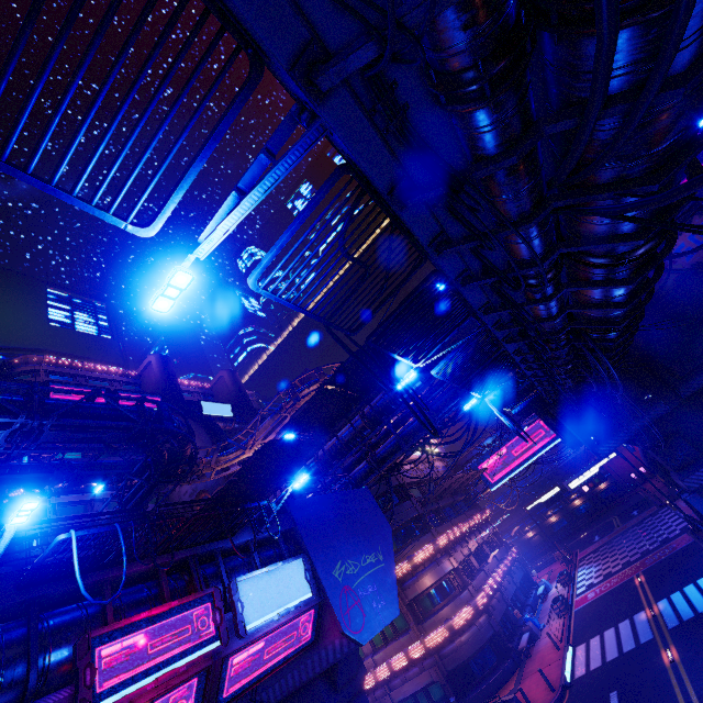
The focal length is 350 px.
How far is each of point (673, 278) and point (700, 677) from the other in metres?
26.2

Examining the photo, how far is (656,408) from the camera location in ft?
82.2

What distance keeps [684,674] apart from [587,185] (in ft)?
69.4

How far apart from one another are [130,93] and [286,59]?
1405 millimetres

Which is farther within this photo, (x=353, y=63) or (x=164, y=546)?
(x=164, y=546)

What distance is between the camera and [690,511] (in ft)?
103

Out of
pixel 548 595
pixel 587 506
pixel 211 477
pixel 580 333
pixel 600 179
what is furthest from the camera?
pixel 587 506

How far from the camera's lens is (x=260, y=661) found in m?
11.3

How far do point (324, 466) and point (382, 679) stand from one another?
56.3 ft

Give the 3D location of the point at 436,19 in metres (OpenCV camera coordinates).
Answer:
(0.72, -2.80, 2.96)

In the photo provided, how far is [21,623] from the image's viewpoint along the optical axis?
8.07 m

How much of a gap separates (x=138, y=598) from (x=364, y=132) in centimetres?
1261

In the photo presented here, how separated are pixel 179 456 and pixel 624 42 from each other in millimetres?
27225

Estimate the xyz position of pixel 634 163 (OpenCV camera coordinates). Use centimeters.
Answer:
(363, -242, 451)

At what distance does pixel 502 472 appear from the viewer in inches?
1869

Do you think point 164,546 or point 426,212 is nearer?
point 426,212

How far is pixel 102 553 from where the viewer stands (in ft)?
29.6

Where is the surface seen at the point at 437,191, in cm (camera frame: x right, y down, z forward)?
(114, -211, 464)

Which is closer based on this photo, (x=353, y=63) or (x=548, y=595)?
(x=353, y=63)

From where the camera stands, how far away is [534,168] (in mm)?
4680

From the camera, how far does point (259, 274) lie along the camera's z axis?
5078 mm

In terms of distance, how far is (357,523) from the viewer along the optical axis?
18.5 metres

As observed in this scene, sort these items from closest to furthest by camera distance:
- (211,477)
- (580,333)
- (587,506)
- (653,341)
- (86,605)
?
(86,605)
(580,333)
(653,341)
(211,477)
(587,506)
